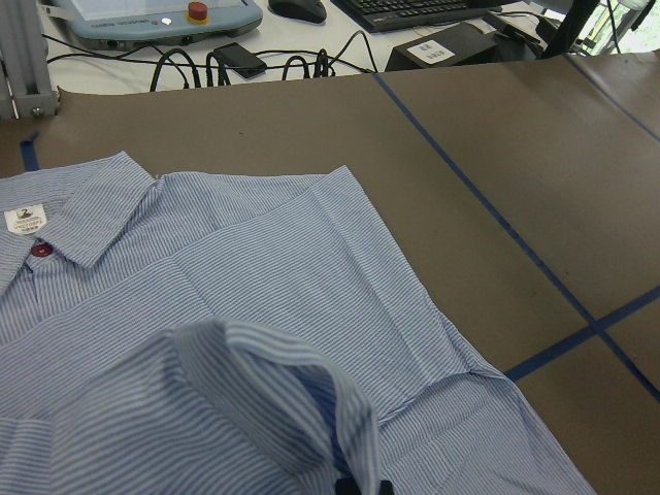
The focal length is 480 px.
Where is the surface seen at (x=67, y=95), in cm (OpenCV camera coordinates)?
(-24.5, -14.4, 44.5)

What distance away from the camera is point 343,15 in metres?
0.944

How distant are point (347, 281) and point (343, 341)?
0.058m

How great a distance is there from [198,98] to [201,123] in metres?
0.041

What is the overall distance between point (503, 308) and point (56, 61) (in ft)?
2.092

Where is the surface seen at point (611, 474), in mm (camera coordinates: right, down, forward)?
(202, 162, 344)

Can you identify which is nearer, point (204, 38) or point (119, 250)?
point (119, 250)

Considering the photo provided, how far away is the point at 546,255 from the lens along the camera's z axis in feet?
1.576

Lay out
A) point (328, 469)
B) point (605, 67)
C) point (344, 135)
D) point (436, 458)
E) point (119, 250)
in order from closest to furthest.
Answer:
point (328, 469) → point (436, 458) → point (119, 250) → point (344, 135) → point (605, 67)

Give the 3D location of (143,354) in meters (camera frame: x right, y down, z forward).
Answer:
(-0.085, 0.047, 0.217)

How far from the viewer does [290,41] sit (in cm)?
82.9

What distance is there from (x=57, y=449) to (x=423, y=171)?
414mm

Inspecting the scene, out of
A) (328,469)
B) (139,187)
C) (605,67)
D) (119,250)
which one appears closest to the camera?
(328,469)

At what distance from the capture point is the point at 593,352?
41.4 centimetres

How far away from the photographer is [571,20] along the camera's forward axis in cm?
79.2

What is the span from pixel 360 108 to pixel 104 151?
0.935 feet

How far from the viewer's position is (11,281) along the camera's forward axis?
0.322 meters

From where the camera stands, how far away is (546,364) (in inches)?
15.49

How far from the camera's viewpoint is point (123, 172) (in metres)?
0.395

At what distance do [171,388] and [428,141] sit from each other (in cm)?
43.4

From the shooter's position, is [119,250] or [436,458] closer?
[436,458]

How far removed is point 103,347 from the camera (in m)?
0.308
